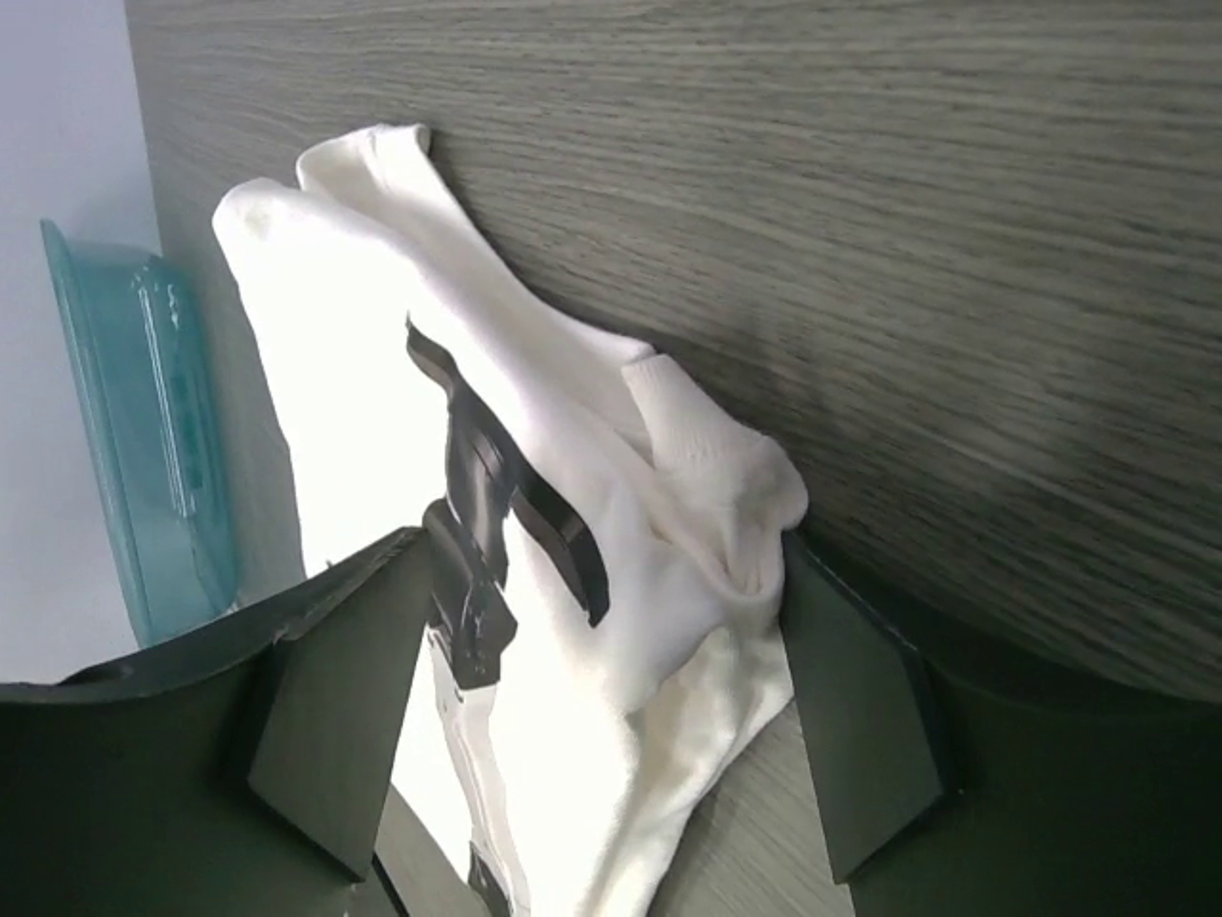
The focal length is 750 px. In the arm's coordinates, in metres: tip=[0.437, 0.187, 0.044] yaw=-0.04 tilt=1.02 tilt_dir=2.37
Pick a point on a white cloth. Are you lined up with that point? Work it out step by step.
White cloth: at (613, 721)
Going straight down, the gripper lands at: (599, 547)
Offset right in the image ≈ 0.016 m
Offset up in the image ≈ -0.027 m
Image right, in the arm's axes = (cos(yaw), sin(yaw)) = (cos(-0.04), sin(-0.04)) = (0.999, -0.040)
Image up, in the arm's axes = (-sin(yaw), cos(yaw)) = (0.040, 0.999)
Move = offset right * image right + offset up * image up = 0.016 * (0.999, -0.040) + (-0.027) * (0.040, 0.999) = (0.015, -0.028) m
Target = tip + move = (0.437, 0.187) + (0.015, -0.028) = (0.452, 0.159) m
Length of the move = sqrt(0.015^2 + (-0.028)^2) = 0.032 m
Lined up (within 0.02 m)? 0.032 >= 0.02, so no
